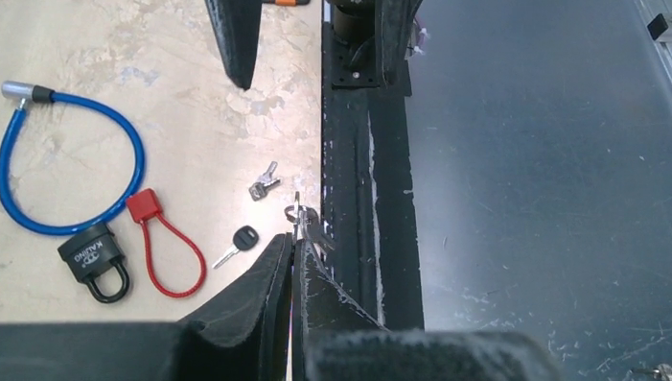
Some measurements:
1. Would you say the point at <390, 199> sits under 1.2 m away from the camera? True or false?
true
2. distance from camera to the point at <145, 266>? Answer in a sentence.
From the lens, the point at <145, 266> is about 0.466 m away.
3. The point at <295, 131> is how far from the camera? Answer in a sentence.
Seen from the camera, the point at <295, 131> lies at a depth of 0.552 m.
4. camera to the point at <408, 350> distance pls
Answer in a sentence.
The point at <408, 350> sits 0.033 m from the camera.
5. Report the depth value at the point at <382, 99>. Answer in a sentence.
Measured from the camera, the point at <382, 99> is 0.572 m away.
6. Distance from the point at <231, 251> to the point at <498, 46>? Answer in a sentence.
Measured point to point, the point at <498, 46> and the point at <231, 251> are 0.490 m apart.
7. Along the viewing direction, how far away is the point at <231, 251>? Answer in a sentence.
Seen from the camera, the point at <231, 251> lies at a depth of 0.478 m.
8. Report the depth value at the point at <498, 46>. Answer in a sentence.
The range from the camera to the point at <498, 46> is 0.626 m.
